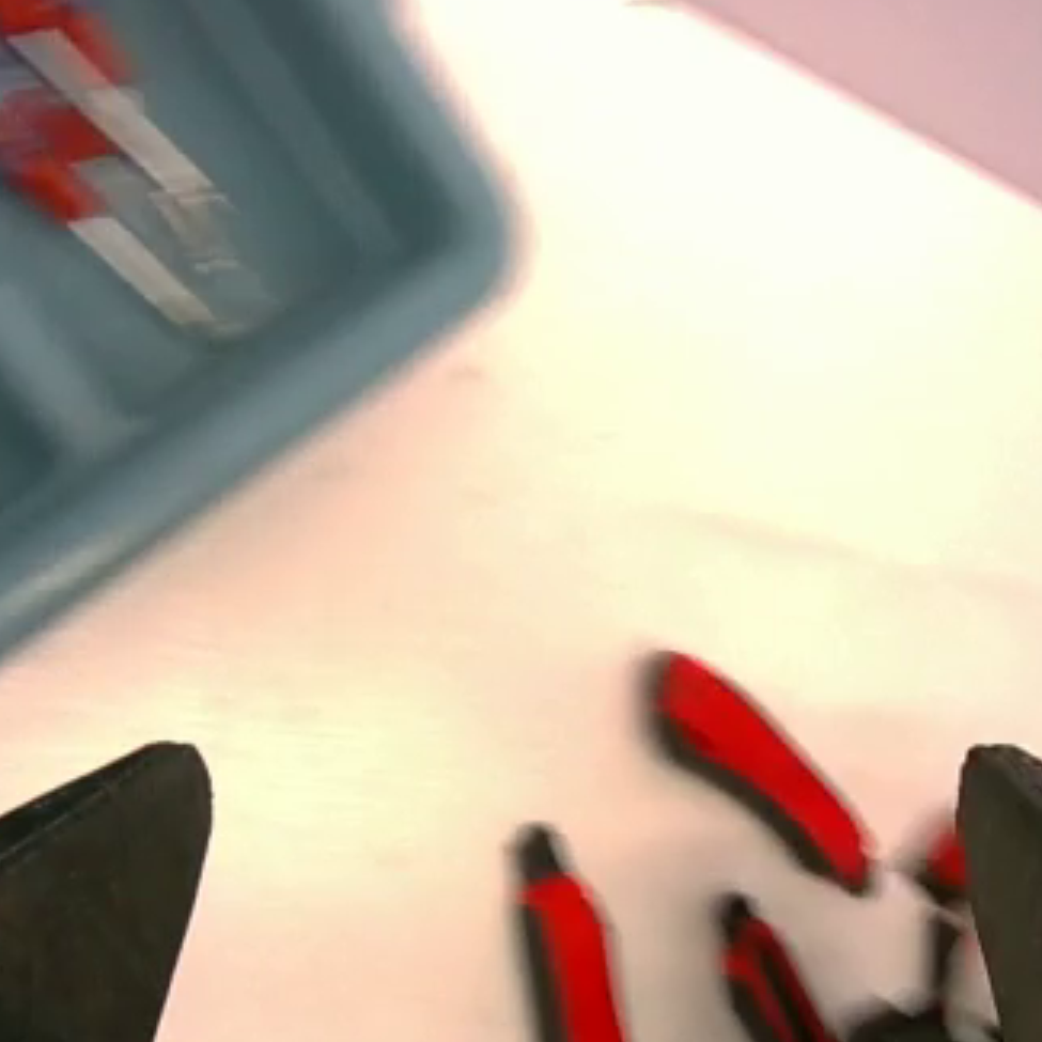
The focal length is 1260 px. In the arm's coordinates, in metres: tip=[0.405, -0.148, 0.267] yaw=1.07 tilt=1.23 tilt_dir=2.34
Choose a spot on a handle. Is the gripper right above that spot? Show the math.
Handle: pixel (706, 726)
Going straight down, the gripper lands at: (14, 862)
Error right in the picture ~ 0.243 m
Error up in the picture ~ 0.059 m
Picture right, in the arm's axes = (cos(yaw), sin(yaw)) = (cos(1.07), sin(1.07)) = (0.480, 0.877)
Picture up, in the arm's axes = (-sin(yaw), cos(yaw)) = (-0.877, 0.480)
Move = error right * picture right + error up * picture up = 0.243 * (0.480, 0.877) + 0.059 * (-0.877, 0.480) = (0.065, 0.241) m
Target = tip + move = (0.405, -0.148) + (0.065, 0.241) = (0.470, 0.093) m
Length of the move = sqrt(0.065**2 + 0.241**2) = 0.250 m
Lined up (within 0.02 m)? 0.250 >= 0.02, so no
